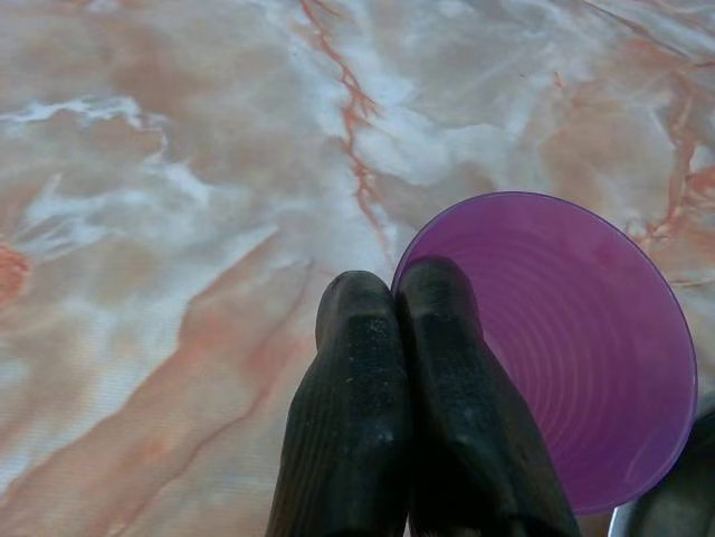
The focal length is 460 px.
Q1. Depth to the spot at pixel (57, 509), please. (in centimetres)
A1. 14.3 centimetres

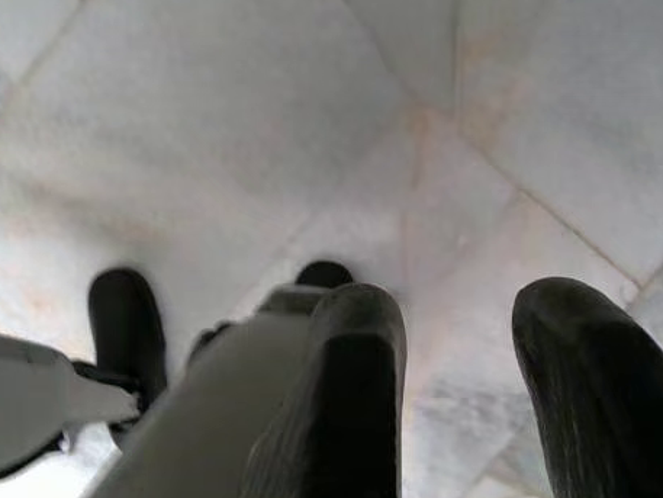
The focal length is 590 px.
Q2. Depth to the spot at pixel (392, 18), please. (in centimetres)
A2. 60.7 centimetres

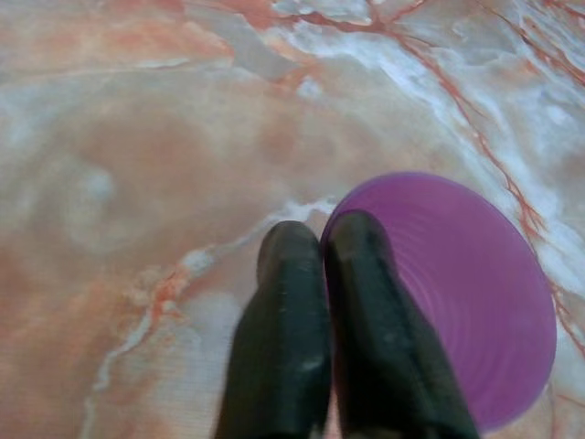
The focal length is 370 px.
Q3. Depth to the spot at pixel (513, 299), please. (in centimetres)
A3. 11.9 centimetres

